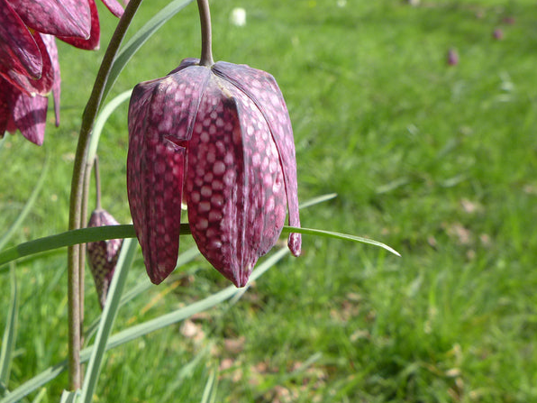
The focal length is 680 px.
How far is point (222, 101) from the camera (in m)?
0.121
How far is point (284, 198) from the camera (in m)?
0.124
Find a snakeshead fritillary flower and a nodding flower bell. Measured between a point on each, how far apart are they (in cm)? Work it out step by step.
Snakeshead fritillary flower: at (211, 166), depth: about 12.0 cm
Nodding flower bell: at (16, 23), depth: about 13.0 cm
Difference across the image: about 4.6 cm
Depth difference = 13.0 - 12.0 = 1.0 cm
Total distance = sqrt(difference across the image^2 + depth difference^2) = sqrt(4.6^2 + 1.0^2) = 4.7 cm
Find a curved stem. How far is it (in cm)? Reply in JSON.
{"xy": [89, 123], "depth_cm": 13.1}
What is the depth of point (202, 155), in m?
0.121
